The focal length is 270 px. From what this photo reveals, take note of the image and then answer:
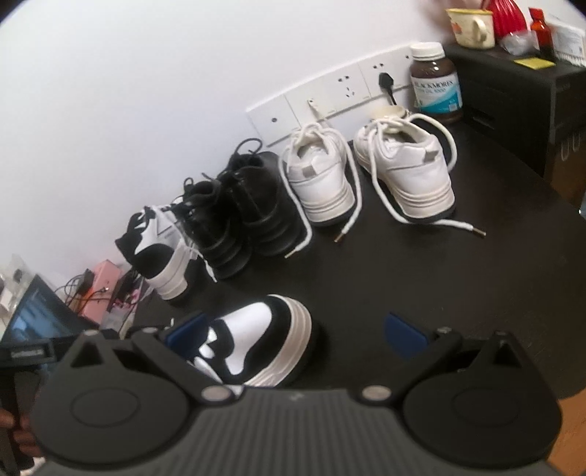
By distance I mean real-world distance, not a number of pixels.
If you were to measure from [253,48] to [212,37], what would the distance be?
0.087m

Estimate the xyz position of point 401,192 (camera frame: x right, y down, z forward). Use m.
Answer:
(0.134, -0.073, 0.320)

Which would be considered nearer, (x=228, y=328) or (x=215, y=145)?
(x=228, y=328)

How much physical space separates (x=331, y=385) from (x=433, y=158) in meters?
0.271

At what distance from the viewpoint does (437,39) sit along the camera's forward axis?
16.07 inches

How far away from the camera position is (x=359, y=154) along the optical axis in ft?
1.395

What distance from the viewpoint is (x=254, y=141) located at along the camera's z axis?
542mm

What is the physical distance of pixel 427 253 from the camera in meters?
0.302

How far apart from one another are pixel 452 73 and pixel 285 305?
500 millimetres

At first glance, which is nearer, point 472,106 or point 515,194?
point 515,194

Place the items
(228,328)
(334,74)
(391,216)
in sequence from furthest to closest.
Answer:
(334,74) > (391,216) > (228,328)

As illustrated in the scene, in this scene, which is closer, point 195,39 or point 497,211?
point 497,211

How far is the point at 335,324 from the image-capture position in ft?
0.985

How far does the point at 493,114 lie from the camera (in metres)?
0.355

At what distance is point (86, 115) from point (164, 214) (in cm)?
32.3

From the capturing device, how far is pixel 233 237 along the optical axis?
0.418 m

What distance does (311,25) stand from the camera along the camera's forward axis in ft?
1.293

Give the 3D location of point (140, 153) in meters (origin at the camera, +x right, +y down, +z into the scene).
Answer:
(-0.346, -0.217, 0.511)

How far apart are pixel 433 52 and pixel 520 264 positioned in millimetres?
396

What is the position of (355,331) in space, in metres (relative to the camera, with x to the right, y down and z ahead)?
(0.066, 0.090, 0.284)

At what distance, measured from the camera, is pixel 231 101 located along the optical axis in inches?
18.90

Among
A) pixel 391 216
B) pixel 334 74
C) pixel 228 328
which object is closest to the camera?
pixel 228 328

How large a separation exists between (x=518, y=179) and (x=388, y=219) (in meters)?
0.224
